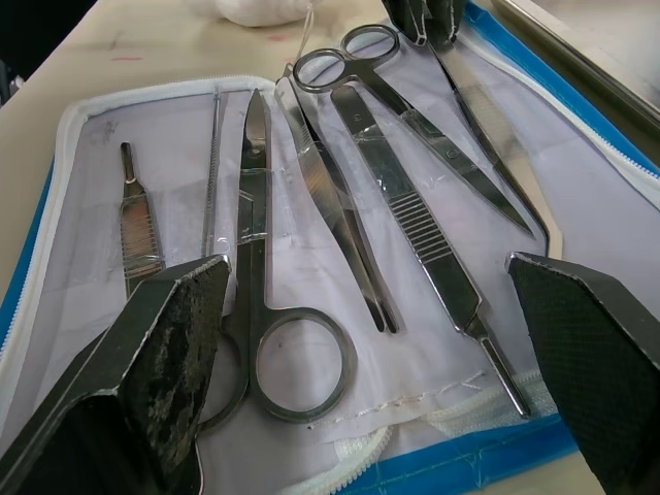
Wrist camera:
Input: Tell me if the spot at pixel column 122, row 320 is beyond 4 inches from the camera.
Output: no
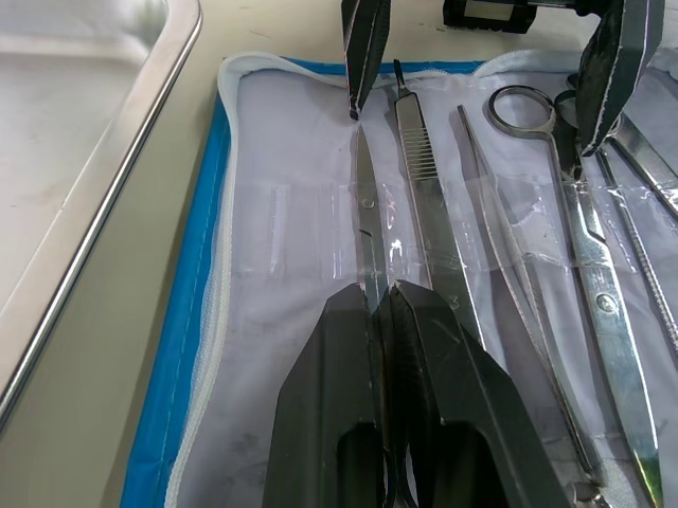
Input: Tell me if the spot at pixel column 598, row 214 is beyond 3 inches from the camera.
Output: yes
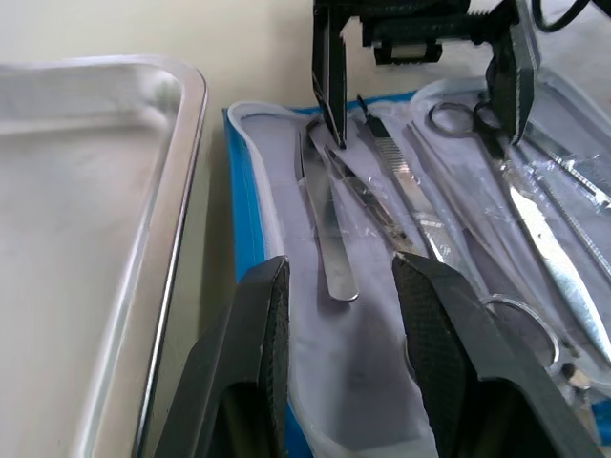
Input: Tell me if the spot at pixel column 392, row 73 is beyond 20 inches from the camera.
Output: no
